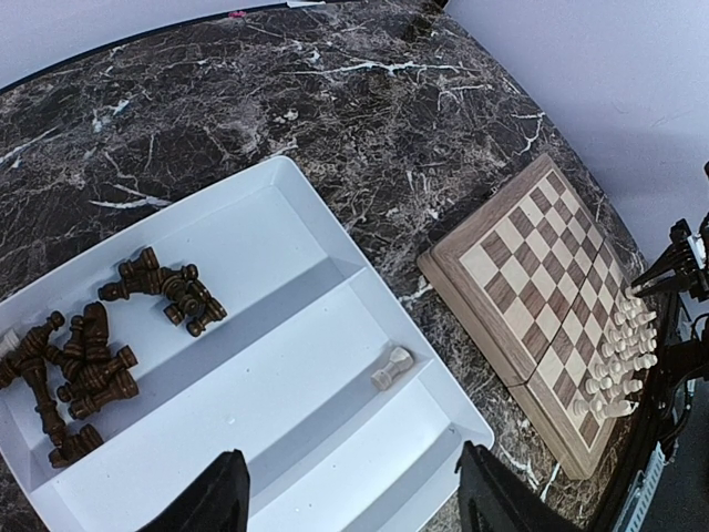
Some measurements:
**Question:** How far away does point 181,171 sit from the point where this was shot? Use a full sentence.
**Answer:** From the lens, point 181,171 is about 27.4 centimeters away.

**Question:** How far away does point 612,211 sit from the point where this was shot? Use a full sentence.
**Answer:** From the lens, point 612,211 is about 53.3 centimeters away.

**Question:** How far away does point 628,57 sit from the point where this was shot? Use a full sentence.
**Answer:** From the lens, point 628,57 is about 44.3 centimeters away.

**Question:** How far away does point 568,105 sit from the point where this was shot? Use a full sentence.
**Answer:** From the lens, point 568,105 is about 57.1 centimeters away.

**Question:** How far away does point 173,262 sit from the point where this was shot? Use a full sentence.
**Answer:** From the lens, point 173,262 is about 24.5 centimeters away.

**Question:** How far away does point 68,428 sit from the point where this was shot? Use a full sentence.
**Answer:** From the lens, point 68,428 is about 17.8 centimeters away.

